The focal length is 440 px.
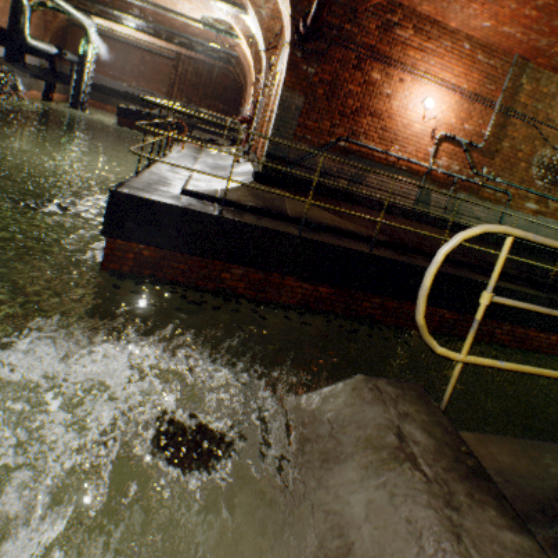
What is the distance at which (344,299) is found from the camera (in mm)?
7545

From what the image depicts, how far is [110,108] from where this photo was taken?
125 feet

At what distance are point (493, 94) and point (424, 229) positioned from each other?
326 centimetres

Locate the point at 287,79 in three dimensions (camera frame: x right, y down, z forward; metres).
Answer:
(0.19, -3.73, 8.10)

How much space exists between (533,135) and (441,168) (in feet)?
8.05

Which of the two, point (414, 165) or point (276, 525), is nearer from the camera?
point (276, 525)

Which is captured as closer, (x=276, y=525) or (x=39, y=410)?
(x=276, y=525)

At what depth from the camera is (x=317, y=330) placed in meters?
7.69

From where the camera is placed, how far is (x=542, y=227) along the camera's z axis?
9.98 meters

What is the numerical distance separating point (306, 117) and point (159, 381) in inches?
216

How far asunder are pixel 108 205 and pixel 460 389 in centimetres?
705

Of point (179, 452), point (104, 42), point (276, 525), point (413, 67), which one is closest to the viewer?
point (276, 525)

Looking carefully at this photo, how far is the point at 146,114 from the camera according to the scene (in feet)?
95.7

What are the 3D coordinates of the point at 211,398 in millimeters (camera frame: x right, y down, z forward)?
(-1076, 1983, 7897)

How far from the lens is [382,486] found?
5.95 ft

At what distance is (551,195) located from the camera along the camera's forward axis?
9710 mm

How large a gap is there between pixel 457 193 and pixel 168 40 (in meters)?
22.3

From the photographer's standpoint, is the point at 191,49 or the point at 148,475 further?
the point at 191,49

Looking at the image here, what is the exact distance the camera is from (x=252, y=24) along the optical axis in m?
12.9

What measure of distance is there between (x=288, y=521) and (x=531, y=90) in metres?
10.3

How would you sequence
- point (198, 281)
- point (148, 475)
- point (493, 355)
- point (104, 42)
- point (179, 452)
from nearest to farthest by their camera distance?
point (148, 475) → point (179, 452) → point (198, 281) → point (493, 355) → point (104, 42)

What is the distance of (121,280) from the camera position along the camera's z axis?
702cm

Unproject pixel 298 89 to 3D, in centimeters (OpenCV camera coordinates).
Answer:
(40, -359, 818)
